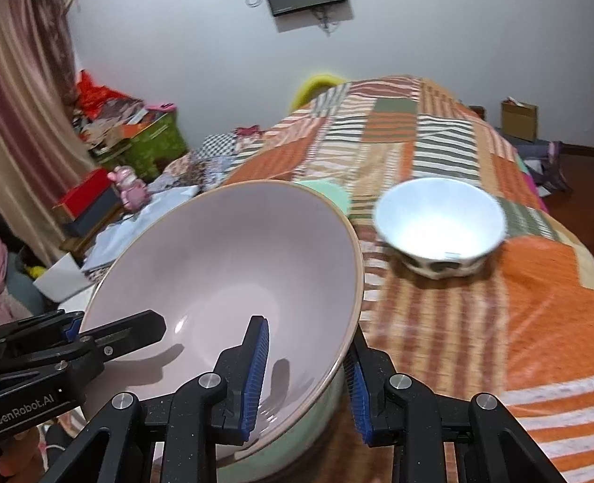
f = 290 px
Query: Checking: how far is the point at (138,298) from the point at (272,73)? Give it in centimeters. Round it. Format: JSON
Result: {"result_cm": 165}
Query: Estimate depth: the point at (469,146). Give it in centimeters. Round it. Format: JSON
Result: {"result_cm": 46}
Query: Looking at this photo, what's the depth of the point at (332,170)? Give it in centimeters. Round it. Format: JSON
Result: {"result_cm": 51}
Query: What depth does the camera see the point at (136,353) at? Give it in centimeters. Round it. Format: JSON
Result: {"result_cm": 15}
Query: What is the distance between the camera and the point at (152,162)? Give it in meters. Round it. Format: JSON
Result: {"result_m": 1.51}
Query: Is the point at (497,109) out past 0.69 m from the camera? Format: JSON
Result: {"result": true}
